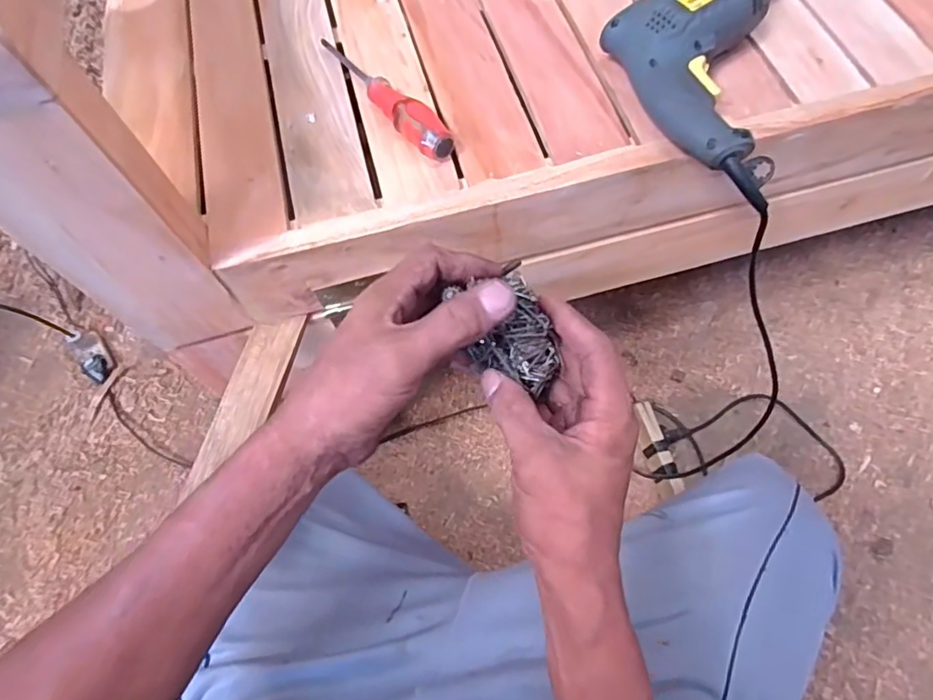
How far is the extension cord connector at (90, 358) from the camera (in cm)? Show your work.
Edge pixels: (78, 332), (105, 381)
Physical span parallel to the image plane ~ 9.5 cm
Span in pixels = sqrt((105 - 78)**2 + (381 - 332)**2) = 56 px
Focal length ~ 570 px
Distance from the camera = focal length * physical span / span in pixels = 570 * 9.5 / 56 = 96.7 cm
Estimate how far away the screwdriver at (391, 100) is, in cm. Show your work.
Edge pixels: (323, 38), (445, 160)
Physical span parallel to the image plane ~ 16.7 cm
Span in pixels = sqrt((445 - 323)**2 + (160 - 38)**2) = 173 px
Distance from the camera = focal length * physical span / span in pixels = 570 * 16.7 / 173 = 55.0 cm
